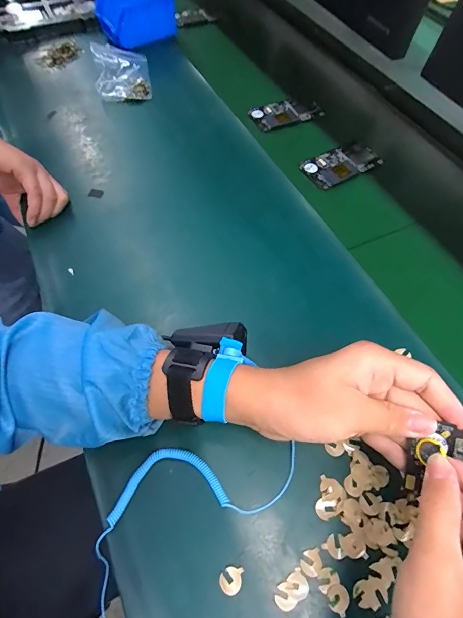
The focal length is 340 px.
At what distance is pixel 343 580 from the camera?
27.5cm

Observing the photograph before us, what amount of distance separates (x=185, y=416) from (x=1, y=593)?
323 millimetres

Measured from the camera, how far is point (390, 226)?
47.6 centimetres

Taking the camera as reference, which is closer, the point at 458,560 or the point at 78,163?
the point at 458,560

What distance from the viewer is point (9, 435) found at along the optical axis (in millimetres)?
291

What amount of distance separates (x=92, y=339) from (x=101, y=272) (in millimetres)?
162

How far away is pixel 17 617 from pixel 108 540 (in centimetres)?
21.3

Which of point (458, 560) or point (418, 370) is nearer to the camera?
point (458, 560)

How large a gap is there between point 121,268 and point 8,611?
395 millimetres

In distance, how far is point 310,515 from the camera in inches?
11.68

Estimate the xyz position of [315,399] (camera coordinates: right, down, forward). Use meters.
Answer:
(0.059, 0.064, 0.242)

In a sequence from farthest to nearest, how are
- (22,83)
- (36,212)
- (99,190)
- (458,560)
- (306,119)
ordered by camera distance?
(22,83)
(306,119)
(99,190)
(36,212)
(458,560)

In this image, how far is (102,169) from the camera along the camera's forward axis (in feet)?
1.686

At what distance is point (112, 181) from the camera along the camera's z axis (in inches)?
19.91

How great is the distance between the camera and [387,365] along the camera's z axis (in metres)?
0.243

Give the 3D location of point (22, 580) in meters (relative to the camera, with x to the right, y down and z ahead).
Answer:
(-0.237, 0.308, 0.390)

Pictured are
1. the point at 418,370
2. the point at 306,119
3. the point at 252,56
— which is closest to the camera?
the point at 418,370

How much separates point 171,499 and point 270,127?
0.561m

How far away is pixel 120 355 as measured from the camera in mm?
284

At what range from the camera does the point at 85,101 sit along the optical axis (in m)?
0.598

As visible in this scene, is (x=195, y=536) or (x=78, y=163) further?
(x=78, y=163)

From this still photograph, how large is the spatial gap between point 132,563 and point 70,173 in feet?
1.638

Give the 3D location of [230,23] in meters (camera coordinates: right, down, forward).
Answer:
(-0.002, -0.868, 1.048)
